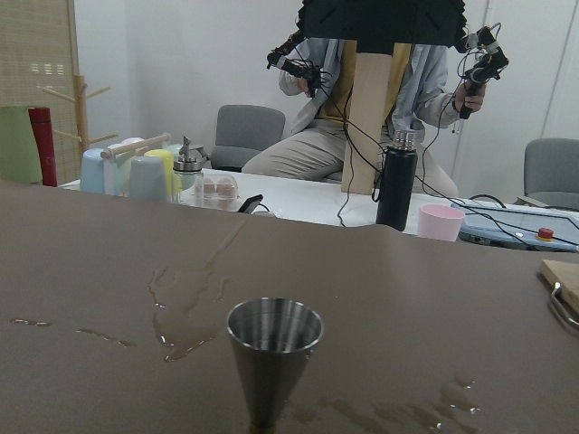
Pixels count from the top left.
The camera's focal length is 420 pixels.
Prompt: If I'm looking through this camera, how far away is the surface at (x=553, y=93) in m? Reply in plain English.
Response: Maybe 2.27 meters.

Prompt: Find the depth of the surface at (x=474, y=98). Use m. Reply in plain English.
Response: Approximately 1.28 meters.

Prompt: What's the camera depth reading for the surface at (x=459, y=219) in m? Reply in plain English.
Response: Estimated at 0.70 meters.

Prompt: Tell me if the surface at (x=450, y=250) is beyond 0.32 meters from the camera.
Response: yes

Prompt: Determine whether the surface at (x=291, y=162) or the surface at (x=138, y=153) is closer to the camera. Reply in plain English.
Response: Closer: the surface at (x=138, y=153)

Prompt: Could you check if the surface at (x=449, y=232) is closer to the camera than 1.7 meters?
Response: yes

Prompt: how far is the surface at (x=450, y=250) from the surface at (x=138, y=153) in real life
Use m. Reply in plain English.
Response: About 0.62 meters apart.

